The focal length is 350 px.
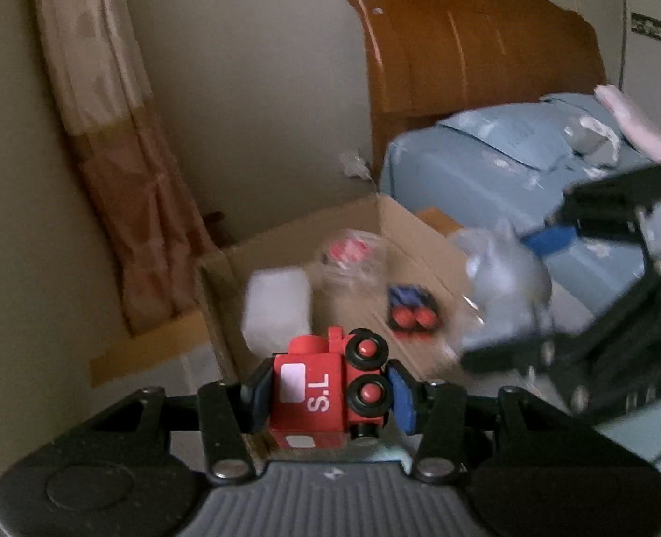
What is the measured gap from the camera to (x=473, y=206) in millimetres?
836

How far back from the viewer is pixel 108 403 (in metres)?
0.310

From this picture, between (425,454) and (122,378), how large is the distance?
0.388 meters

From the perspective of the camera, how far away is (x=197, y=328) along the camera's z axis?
0.387 meters

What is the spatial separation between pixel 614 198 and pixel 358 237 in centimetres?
29.0

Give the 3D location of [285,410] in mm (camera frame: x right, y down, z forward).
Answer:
(-17, 53, 123)

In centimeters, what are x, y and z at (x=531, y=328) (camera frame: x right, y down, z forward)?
(8.1, 2.4, 12.2)

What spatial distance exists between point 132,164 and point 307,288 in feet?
1.935

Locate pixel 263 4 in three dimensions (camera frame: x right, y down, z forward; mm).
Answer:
(-207, -820, 841)

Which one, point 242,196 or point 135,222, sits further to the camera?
point 242,196

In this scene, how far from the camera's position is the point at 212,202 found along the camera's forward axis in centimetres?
115.8

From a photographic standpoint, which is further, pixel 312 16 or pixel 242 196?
pixel 242 196

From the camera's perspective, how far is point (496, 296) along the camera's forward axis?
0.146 meters

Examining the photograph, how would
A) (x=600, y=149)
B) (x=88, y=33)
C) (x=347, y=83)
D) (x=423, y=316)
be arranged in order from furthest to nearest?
1. (x=347, y=83)
2. (x=600, y=149)
3. (x=88, y=33)
4. (x=423, y=316)

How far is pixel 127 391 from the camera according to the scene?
32.2 centimetres

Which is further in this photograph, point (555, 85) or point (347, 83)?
point (555, 85)

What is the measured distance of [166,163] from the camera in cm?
75.5

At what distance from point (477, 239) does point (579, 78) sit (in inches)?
69.07

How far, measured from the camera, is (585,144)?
84.3 cm

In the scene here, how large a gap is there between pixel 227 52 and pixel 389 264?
35.35 inches

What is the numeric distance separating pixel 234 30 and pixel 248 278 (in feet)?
2.920

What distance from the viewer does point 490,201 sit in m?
0.774

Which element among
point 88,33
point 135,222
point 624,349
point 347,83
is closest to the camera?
point 624,349
